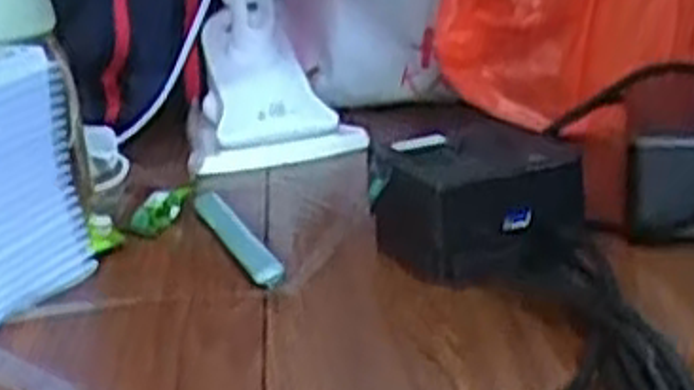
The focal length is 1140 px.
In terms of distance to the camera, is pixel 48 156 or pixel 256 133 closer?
pixel 48 156

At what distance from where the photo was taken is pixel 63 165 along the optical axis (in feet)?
1.771

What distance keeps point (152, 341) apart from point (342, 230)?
0.150 meters

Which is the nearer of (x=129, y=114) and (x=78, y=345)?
(x=78, y=345)

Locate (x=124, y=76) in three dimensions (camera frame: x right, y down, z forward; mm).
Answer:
(-156, -83, 798)

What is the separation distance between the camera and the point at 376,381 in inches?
16.92

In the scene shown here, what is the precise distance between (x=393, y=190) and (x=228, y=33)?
244 millimetres

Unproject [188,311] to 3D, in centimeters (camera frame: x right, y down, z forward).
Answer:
(-7.0, 5.2, 50.3)

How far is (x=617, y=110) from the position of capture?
0.605 m

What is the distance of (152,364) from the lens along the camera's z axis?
458 millimetres

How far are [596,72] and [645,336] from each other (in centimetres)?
42.2

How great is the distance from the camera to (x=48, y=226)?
53.3cm

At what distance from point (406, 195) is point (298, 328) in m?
0.076

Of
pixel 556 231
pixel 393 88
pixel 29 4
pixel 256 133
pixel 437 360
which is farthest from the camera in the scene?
pixel 393 88

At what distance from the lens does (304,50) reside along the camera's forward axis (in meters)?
0.783

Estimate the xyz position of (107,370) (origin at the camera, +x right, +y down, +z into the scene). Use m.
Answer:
(-0.098, 0.071, 0.457)

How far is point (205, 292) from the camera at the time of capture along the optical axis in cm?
52.0

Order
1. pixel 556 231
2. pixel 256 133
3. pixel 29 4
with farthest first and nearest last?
pixel 256 133 → pixel 29 4 → pixel 556 231

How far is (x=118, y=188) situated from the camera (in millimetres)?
675

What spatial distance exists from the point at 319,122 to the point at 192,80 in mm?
117

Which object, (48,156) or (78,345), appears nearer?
(78,345)

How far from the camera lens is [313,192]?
2.126 ft

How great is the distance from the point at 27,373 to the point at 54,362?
1.2 centimetres
